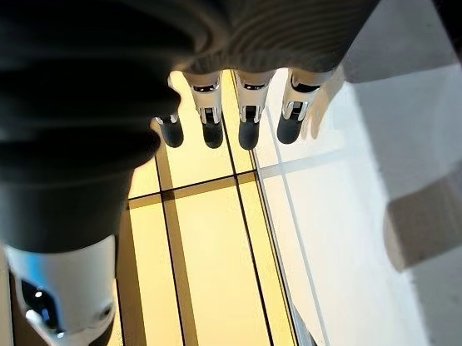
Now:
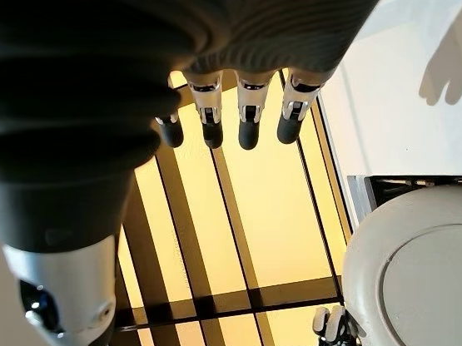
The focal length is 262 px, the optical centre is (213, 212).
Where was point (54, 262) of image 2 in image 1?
on the gripper
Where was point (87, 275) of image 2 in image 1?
on the gripper
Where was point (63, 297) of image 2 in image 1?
on the gripper
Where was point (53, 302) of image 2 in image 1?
on the gripper
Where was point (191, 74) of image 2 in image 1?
on the gripper
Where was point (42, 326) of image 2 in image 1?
on the gripper
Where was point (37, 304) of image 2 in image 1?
on the gripper
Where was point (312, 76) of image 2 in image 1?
on the gripper
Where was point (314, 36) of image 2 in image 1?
on the gripper
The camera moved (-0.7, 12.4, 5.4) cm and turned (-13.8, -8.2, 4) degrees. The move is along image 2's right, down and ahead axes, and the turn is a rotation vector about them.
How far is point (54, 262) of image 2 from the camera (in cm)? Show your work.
Same point in image 1: it moves with the camera, so can't triangulate
Depth ≈ 6.2 cm
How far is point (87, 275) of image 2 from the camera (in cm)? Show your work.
Same point in image 1: it moves with the camera, so can't triangulate
Depth ≈ 6.8 cm
